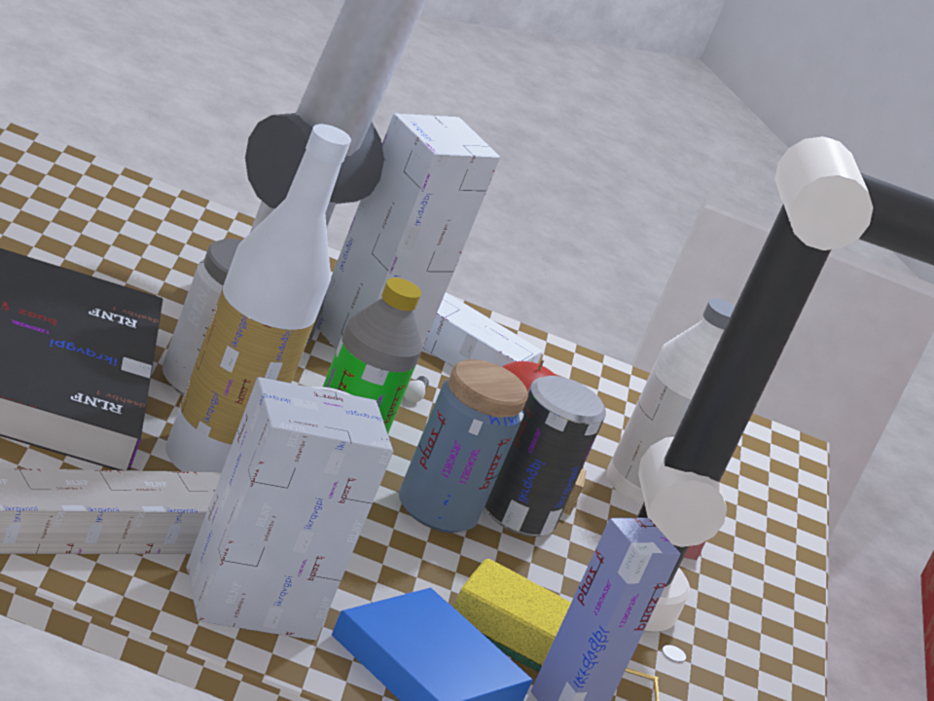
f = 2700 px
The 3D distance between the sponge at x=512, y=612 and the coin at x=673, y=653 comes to 0.17 metres.
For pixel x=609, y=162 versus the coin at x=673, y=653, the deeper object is pixel x=609, y=162.
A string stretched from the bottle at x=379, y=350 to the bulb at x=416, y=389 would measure 0.17 metres.
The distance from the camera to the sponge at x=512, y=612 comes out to 2.06 metres.
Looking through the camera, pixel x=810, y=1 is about 5.42 metres away.
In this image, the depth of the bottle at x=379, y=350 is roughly 2.19 metres.
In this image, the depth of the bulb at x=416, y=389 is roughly 2.35 metres.
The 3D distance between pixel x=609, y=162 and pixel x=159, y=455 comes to 2.98 metres.
